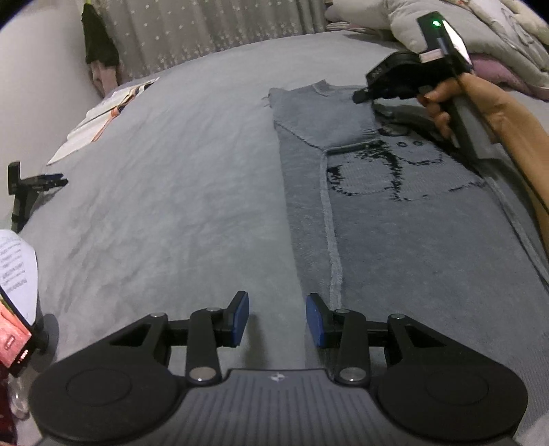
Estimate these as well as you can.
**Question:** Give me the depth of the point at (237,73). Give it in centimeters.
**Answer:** The point at (237,73) sits about 63.1 cm away.

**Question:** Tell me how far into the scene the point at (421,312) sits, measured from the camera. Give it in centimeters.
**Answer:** The depth is 14.6 cm.

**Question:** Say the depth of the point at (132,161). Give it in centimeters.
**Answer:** It's about 39.5 cm away.

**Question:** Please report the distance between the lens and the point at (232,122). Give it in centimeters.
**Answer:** I'd say 39.3 cm.

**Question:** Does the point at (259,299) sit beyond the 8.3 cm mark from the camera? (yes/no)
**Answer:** yes

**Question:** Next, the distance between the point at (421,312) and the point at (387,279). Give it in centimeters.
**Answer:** Estimated: 3.5 cm.

